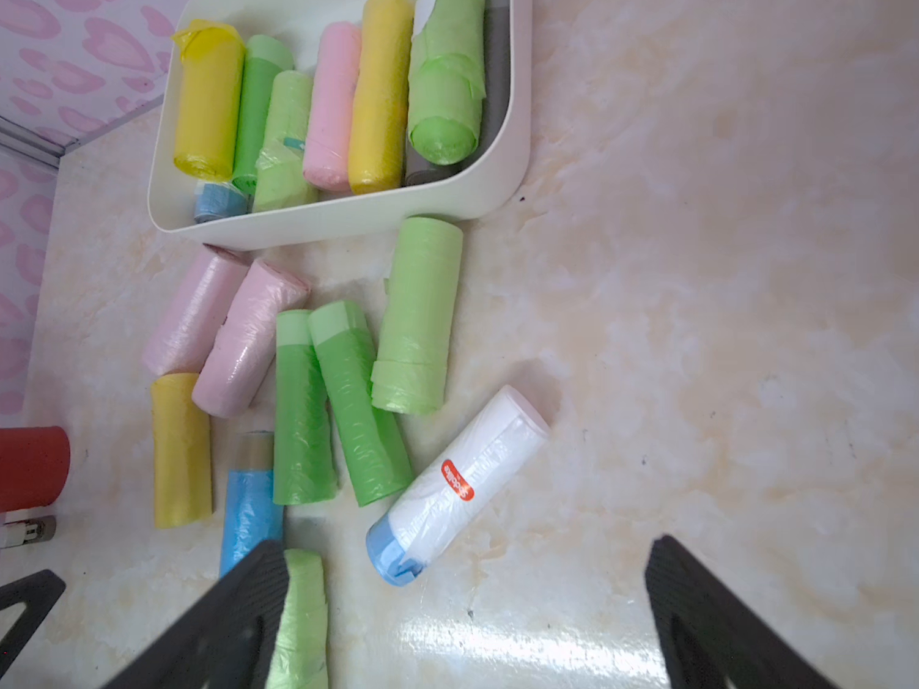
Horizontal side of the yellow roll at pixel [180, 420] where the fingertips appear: right
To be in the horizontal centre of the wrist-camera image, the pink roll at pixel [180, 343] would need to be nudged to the right.
